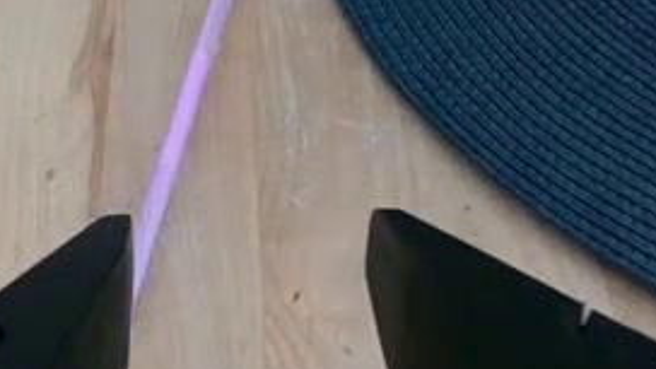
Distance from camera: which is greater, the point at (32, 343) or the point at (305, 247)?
the point at (305, 247)
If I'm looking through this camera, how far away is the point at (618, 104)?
26.8cm
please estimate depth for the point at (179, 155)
23.7cm
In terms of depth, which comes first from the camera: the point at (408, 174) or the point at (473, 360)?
the point at (473, 360)
